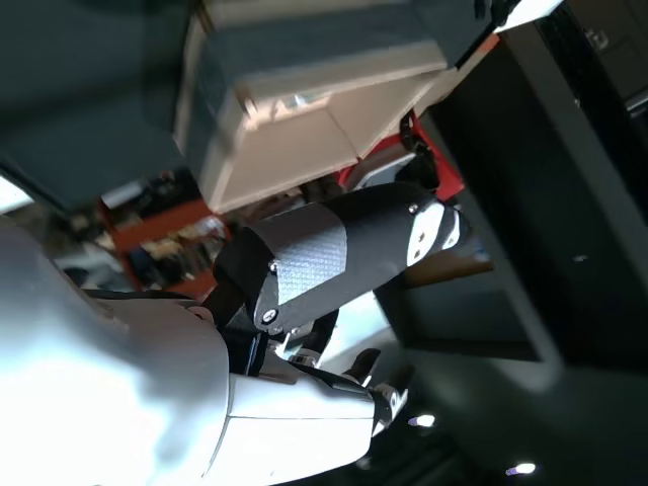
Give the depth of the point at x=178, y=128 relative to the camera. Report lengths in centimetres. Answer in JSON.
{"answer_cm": 40.9}

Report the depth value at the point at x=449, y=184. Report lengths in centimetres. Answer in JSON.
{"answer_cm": 208.9}

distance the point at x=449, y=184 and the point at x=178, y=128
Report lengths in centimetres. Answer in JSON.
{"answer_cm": 186.8}

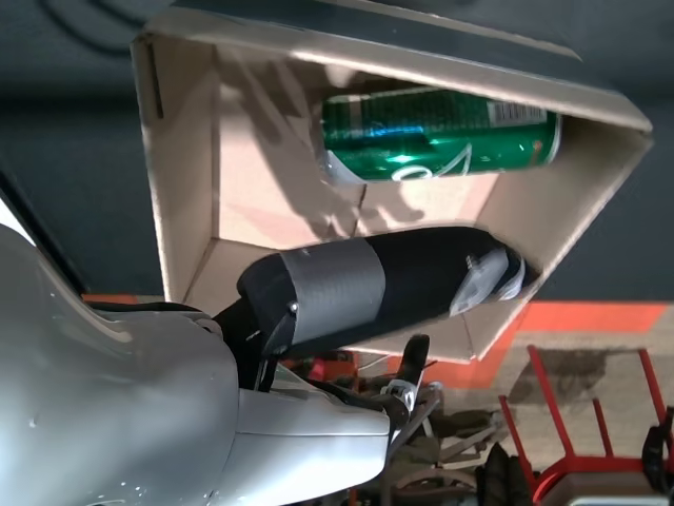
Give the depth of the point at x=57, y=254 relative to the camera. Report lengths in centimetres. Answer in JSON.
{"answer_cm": 37.2}

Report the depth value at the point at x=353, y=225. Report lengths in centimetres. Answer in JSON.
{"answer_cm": 33.7}

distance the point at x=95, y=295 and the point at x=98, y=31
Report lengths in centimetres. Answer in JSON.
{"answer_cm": 26.5}

